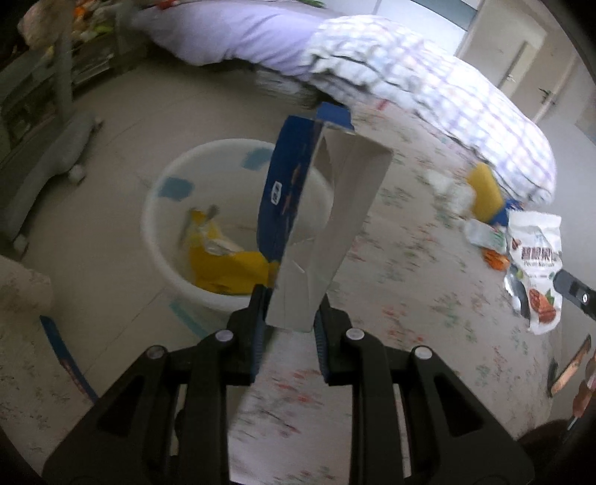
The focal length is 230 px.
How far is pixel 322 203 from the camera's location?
7.1cm

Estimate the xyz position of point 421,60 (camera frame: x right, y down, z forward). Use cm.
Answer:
(29.6, -38.7, 33.3)

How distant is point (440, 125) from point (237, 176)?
41.6 cm

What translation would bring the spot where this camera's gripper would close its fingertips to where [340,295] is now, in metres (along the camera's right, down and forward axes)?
(0.042, 0.014, 0.048)

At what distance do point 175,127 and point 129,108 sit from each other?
328mm

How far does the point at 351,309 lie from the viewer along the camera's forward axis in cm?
17.4

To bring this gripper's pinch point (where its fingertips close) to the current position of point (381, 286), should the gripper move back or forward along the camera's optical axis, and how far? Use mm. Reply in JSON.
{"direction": "forward", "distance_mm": 59}

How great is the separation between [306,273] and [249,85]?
1.081 m

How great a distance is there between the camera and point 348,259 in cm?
19.5

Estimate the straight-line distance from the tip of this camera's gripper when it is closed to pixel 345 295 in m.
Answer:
0.069

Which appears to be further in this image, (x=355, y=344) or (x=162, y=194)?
(x=162, y=194)

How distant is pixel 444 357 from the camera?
16.5 centimetres

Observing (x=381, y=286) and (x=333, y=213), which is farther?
(x=381, y=286)

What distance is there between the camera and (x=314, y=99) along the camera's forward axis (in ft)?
2.731

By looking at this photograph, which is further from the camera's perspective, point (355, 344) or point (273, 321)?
point (273, 321)

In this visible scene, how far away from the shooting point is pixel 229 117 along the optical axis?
0.742 m

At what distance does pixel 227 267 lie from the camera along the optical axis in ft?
0.943

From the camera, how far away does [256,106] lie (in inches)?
31.64

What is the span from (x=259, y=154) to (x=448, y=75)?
476mm

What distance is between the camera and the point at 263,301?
103mm

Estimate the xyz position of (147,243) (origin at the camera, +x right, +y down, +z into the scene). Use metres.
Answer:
(-0.120, 0.007, 0.168)

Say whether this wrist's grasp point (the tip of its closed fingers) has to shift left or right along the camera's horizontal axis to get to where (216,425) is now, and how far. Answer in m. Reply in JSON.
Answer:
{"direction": "left", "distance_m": 0.017}

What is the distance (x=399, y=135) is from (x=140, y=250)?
0.588 meters

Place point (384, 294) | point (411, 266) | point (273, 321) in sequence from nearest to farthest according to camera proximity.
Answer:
1. point (273, 321)
2. point (384, 294)
3. point (411, 266)

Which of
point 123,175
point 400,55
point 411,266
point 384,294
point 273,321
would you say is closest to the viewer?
point 273,321

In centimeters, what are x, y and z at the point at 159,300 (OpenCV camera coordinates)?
(-27.8, 14.0, 42.2)

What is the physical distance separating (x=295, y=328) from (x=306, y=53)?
0.576m
